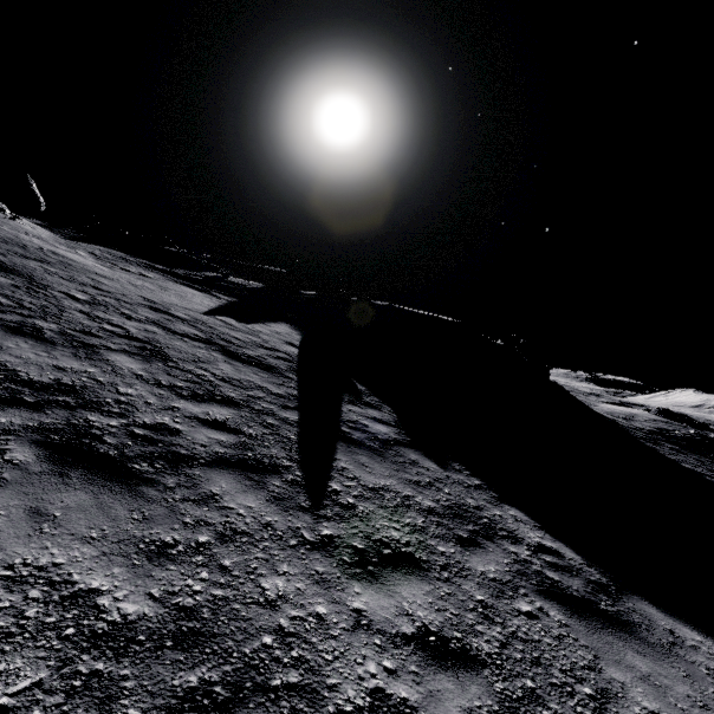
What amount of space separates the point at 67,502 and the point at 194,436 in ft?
6.27

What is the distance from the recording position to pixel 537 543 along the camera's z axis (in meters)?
5.67

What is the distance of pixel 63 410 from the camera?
4.75 meters

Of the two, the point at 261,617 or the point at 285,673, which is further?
the point at 261,617

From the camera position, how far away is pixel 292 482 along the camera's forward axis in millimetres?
4954

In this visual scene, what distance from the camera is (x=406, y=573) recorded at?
3.96 metres

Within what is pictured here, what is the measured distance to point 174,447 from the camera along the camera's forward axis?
189 inches

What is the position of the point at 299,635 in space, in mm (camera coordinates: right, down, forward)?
(-435, 2137, 2851)

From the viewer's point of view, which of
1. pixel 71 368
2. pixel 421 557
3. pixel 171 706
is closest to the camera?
pixel 171 706

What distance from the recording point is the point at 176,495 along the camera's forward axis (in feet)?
12.9

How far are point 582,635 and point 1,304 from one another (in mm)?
10997

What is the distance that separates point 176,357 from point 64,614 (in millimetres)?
6366

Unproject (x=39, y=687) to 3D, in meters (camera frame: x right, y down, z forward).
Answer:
(-1.72, 1.80, 2.05)

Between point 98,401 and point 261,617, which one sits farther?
point 98,401

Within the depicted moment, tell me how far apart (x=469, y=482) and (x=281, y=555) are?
4576 mm

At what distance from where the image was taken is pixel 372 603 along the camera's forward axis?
3.40 meters

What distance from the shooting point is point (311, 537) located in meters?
4.02

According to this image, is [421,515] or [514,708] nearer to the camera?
[514,708]

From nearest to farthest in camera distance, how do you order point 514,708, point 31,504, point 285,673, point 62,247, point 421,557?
point 285,673 < point 514,708 < point 31,504 < point 421,557 < point 62,247

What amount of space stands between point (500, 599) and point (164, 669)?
3.36 m

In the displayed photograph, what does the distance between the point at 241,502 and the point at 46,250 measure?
55.3ft

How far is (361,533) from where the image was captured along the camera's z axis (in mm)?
4379

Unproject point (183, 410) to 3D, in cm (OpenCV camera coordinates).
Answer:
(-267, 85, 590)
